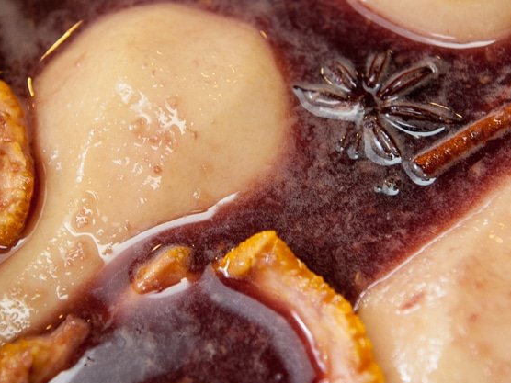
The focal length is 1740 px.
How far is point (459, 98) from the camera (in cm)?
35.9
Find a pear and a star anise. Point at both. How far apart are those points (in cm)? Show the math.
Pear: pixel (125, 159), depth ≈ 34.8 cm
Star anise: pixel (379, 107), depth ≈ 35.2 cm
Offset across the image ≈ 5.2 cm
Depth offset = 35.2 - 34.8 = 0.4 cm
Total distance = √(offset across the image² + depth offset²) = √(5.2² + 0.4²) = 5.2 cm
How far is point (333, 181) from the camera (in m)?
0.348
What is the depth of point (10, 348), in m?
0.325
